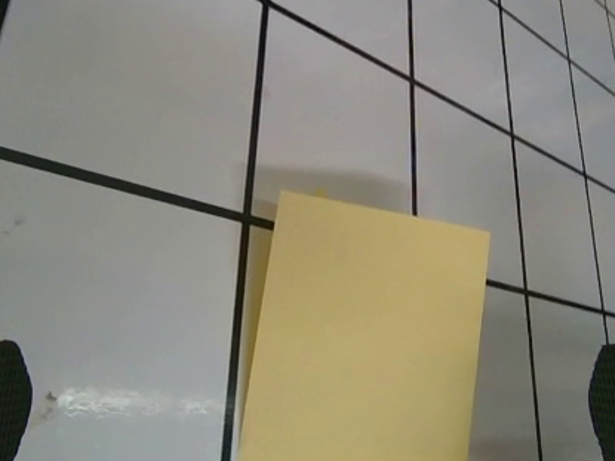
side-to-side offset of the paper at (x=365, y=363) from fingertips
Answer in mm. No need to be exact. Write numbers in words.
right by twenty-three millimetres
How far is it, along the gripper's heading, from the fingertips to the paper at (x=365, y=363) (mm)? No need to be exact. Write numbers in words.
ninety-nine millimetres
